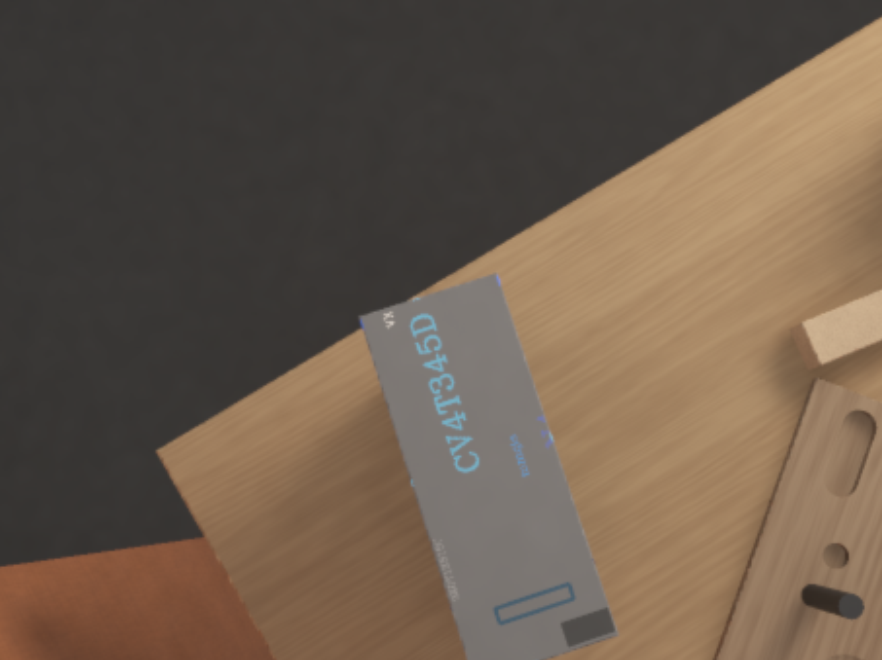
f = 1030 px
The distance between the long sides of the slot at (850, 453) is 22 mm.
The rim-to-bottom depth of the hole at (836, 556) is 6 mm.
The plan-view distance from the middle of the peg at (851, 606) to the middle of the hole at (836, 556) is 29 mm.
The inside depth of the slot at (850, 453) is 7 mm.
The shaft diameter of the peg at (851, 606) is 14 mm.
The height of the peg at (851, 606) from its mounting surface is 67 mm.
